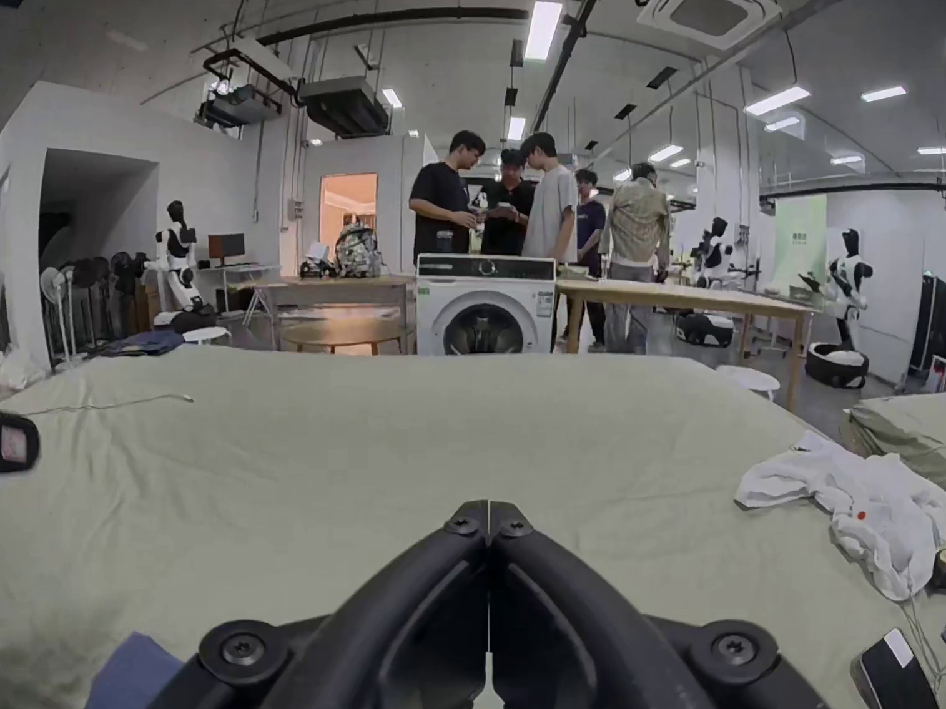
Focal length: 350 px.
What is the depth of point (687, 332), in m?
3.81
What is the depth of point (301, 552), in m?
0.29
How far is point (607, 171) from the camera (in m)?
8.05
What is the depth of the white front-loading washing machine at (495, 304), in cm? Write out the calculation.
True size ≈ 58.2 cm
Edge pixels: (417, 304), (554, 304)
Size in the image = 554 - 417 = 137 px
Distance = focal length × true size / size in the image = 350 × 58.2 / 137 = 148.7 cm
